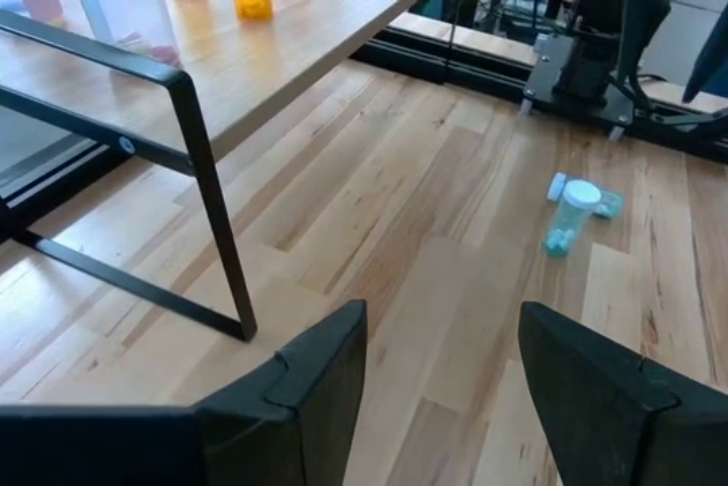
lateral gap from the gripper to the bottle at <580, 200> - right: 5 inches
fingertip advance needed to reach the bottle at <580, 200> - 9 inches
